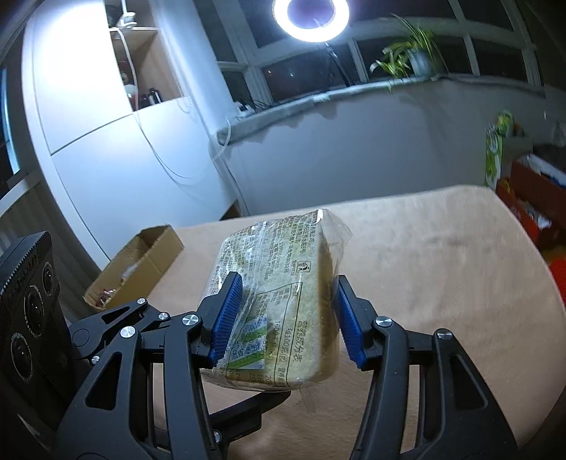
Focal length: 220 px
How far back from the lens is the tan table located at (442, 255)?
[A] 225 mm
[B] 134 mm

[A] 225 mm

closer to camera: the open cardboard box located at (141, 262) or the spot at (174, 225)?
[A] the open cardboard box located at (141, 262)
[B] the spot at (174, 225)

[A] the open cardboard box located at (141, 262)

Range to the spot at (334, 262)?
[A] 119 mm
[B] 209 mm

[A] 119 mm

